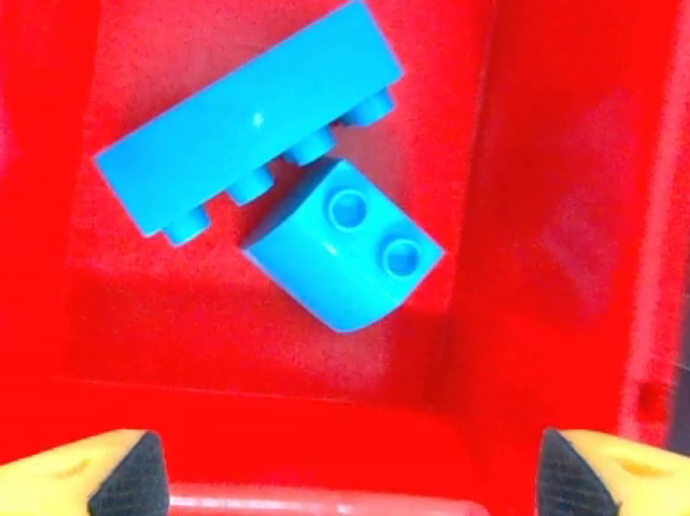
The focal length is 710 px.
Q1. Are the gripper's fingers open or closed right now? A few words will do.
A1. Open, fingers wide apart

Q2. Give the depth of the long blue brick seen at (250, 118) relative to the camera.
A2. 14.3 centimeters

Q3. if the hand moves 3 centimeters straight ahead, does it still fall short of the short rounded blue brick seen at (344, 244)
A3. Yes

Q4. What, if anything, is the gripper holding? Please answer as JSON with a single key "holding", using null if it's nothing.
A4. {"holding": null}

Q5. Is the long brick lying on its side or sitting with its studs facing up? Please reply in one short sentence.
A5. The long brick is lying on its side.

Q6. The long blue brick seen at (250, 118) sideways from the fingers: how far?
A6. Left by 2.0 centimeters

